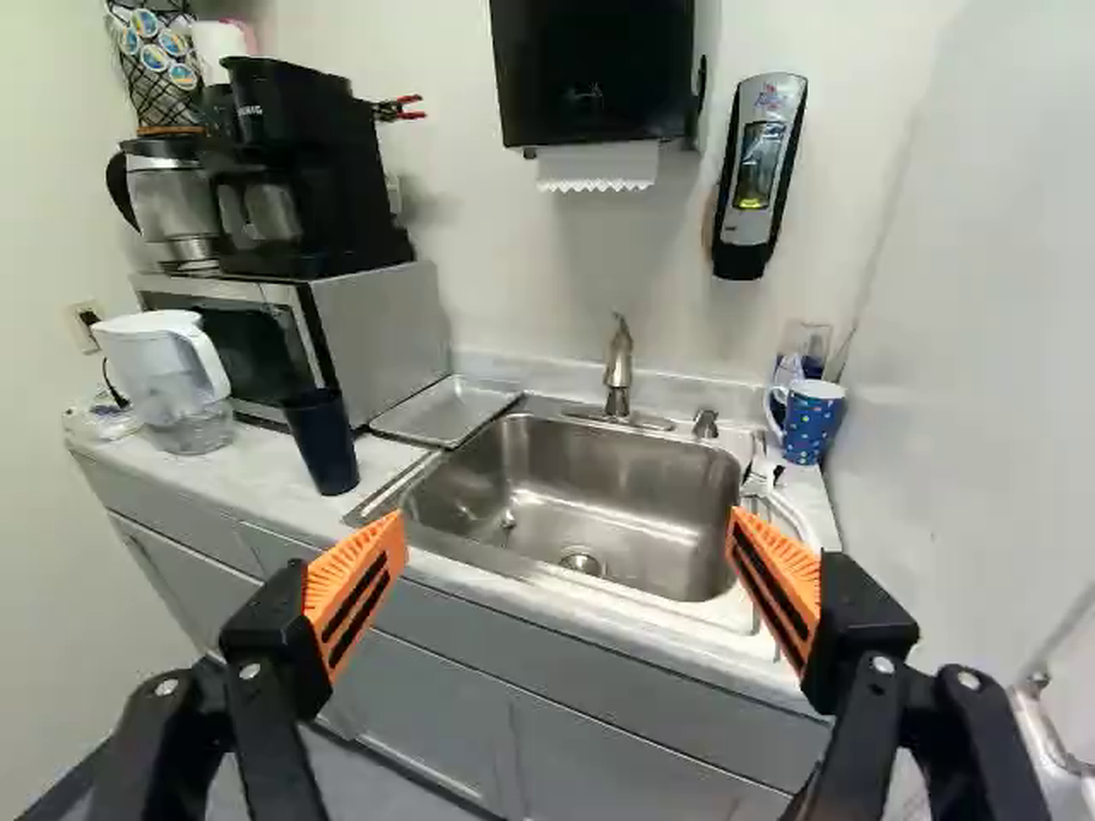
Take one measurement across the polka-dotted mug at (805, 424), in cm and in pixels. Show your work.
True size ~ 14.9 cm
Edge pixels: (805, 380), (805, 464)
Size in pixels = 464 - 380 = 84 px
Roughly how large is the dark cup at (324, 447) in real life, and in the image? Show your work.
True size ~ 16.9 cm
Edge pixels: (308, 393), (338, 493)
Size in pixels = sqrt((338 - 308)**2 + (493 - 393)**2) = 104 px
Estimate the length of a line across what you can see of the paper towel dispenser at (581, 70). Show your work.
True size ~ 27.9 cm
Edge pixels: (497, 73), (692, 67)
Size in pixels = sqrt((692 - 497)**2 + (73 - 67)**2) = 195 px
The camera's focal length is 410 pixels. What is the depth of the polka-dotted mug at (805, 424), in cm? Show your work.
Distance from the camera = focal length * true size / size in pixels = 410 * 14.9 / 84 = 72.7 cm
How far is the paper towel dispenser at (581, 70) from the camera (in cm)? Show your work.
Distance from the camera = focal length * true size / size in pixels = 410 * 27.9 / 195 = 58.7 cm
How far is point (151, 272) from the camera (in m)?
0.78
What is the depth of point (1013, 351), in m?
0.29
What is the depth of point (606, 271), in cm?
88.2
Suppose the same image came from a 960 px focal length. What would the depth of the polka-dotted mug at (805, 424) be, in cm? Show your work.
Distance from the camera = focal length * true size / size in pixels = 960 * 14.9 / 84 = 170.3 cm
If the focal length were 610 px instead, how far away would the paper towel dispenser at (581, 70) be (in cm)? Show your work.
Distance from the camera = focal length * true size / size in pixels = 610 * 27.9 / 195 = 87.3 cm
